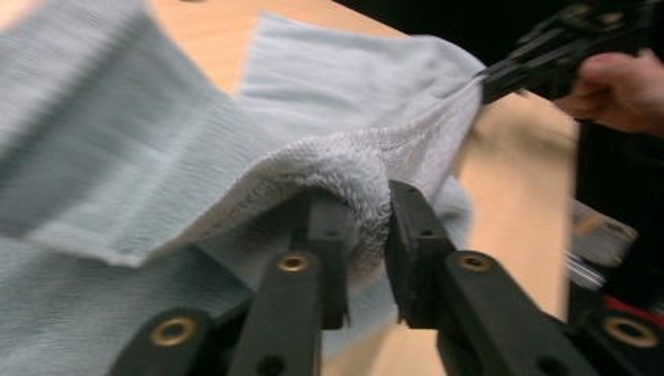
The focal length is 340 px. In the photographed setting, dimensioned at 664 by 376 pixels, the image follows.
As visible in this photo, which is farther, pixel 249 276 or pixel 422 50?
pixel 422 50

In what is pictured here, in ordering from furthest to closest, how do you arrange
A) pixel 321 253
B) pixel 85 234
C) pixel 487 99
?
pixel 487 99 → pixel 85 234 → pixel 321 253

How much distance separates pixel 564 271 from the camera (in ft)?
0.840

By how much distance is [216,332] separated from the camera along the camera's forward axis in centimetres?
6.1

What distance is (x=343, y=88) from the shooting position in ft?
1.148

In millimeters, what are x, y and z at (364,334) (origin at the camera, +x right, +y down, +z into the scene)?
(18, 77, 178)

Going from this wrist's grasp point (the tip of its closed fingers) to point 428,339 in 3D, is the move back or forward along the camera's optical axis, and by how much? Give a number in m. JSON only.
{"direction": "forward", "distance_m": 0.074}

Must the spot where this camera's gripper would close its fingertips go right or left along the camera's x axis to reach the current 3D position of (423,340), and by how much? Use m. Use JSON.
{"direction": "right", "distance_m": 0.040}

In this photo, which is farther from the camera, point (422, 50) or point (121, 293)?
point (422, 50)

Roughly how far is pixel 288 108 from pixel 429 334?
213mm

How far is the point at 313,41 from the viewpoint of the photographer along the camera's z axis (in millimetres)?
421

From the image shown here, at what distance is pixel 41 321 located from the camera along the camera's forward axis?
14.2cm

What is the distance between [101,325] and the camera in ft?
0.492

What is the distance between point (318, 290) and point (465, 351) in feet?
0.104

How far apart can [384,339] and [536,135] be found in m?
0.366

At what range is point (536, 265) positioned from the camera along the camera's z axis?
9.95 inches

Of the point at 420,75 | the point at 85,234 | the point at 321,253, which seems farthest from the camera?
the point at 420,75

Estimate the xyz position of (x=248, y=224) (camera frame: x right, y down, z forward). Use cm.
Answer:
(-3.6, 1.6, 14.7)

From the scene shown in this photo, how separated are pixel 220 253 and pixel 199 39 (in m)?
0.295

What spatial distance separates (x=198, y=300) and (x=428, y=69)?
374mm

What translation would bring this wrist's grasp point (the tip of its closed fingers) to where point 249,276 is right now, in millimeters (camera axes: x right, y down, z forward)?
(-49, 36, 48)

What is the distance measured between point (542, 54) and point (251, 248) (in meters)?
0.305

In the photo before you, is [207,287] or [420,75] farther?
[420,75]

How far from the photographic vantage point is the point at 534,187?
334mm

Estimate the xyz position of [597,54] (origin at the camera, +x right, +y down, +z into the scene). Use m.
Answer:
(0.223, -0.111, 0.280)

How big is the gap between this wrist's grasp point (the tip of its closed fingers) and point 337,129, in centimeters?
19.0

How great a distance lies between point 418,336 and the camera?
18.6 centimetres
